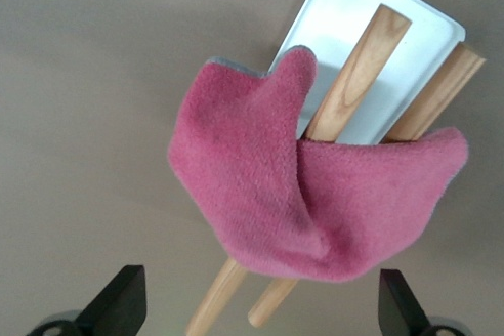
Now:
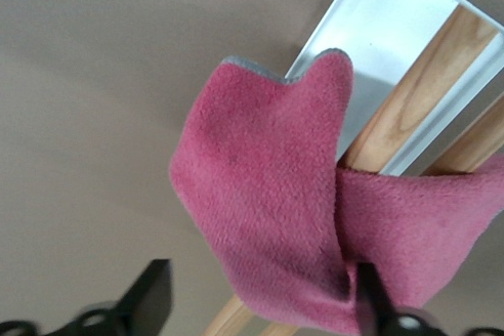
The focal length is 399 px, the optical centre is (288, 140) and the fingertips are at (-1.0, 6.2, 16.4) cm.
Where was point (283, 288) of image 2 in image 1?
[262, 240]
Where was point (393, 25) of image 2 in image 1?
[356, 21]
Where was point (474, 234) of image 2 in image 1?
[433, 197]
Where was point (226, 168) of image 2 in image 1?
[212, 146]
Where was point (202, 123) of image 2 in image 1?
[191, 112]
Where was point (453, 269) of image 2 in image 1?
[417, 229]
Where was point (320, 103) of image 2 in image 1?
[284, 89]
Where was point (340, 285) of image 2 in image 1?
[307, 234]
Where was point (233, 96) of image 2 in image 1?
[216, 89]
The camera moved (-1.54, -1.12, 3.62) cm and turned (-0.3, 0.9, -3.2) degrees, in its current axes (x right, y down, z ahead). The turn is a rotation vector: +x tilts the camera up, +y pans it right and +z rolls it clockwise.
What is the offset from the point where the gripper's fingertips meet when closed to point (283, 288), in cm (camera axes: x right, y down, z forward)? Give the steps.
In image 1: (262, 240)
Lens distortion: small
Without the rotation = (262, 240) rotated by (0.3, -0.9, 3.2) degrees = (250, 236)
Disparity in y = 236 - 288 = -52 px
Pixels from centre = 236 - 140 = 96 px
Depth = (focal length · move down - pixels from centre · move ahead) / disparity = (399 · (-1.12) - 96 · 3.62) / (-52) = (-446.88 - 347.52) / (-52) = -794.4 / (-52) = 15.3 cm
Right of the camera = (x - centre x) · depth / focal length = (283 - 288) · 15.3 / 399 = -0.2 cm
Down from the camera = (y - centre y) · depth / focal length = (288 - 140) · 15.3 / 399 = 5.7 cm
Offset = (right, down, depth) - fingertips = (-0.2, 5.7, 15.3) - (-1.0, 6.2, 16.4) = (0.8, -0.5, -1.1) cm
Between the fingers? yes
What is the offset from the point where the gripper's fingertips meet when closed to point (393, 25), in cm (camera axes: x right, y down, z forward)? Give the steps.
In image 1: (356, 21)
Lens distortion: small
Without the rotation = (356, 21) rotated by (0.3, -0.9, 3.2) degrees = (356, 23)
Disparity in x = 356 - 393 = -37 px
Pixels from centre = 356 - 288 = 68 px
Depth = (focal length · move right - pixels from centre · move ahead) / disparity = (399 · (-1.54) - 68 · 3.62) / (-37) = (-614.46 - 246.16) / (-37) = -860.62 / (-37) = 23.3 cm
Right of the camera = (x - centre x) · depth / focal length = (393 - 288) · 23.3 / 399 = 6.1 cm
Down from the camera = (y - centre y) · depth / focal length = (25 - 140) · 23.3 / 399 = -6.7 cm
Offset = (right, down, depth) - fingertips = (6.1, -6.7, 23.3) - (-1.0, 6.2, 16.4) = (7.1, -12.9, 6.9) cm
Between the fingers? no
